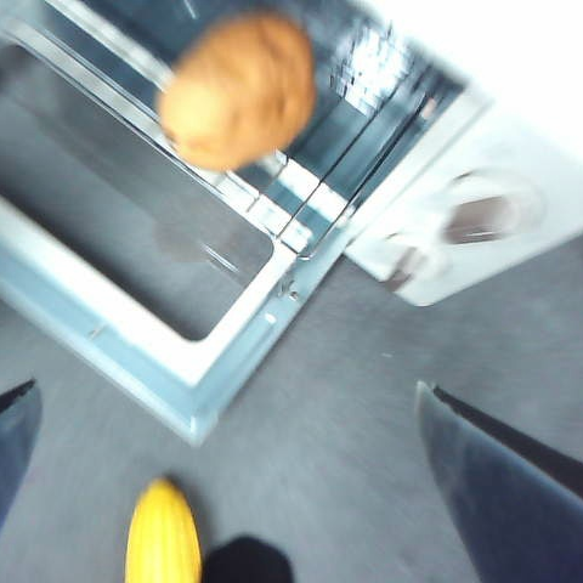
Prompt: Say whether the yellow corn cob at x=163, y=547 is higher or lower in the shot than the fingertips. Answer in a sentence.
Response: The yellow corn cob at x=163, y=547 is lower in the shot.

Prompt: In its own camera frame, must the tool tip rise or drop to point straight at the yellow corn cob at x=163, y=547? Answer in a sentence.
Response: That's a move down.

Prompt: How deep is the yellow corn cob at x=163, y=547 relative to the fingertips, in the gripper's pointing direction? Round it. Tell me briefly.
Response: 0.11 m or so.

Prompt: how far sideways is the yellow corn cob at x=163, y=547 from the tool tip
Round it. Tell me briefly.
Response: 0.04 m left.

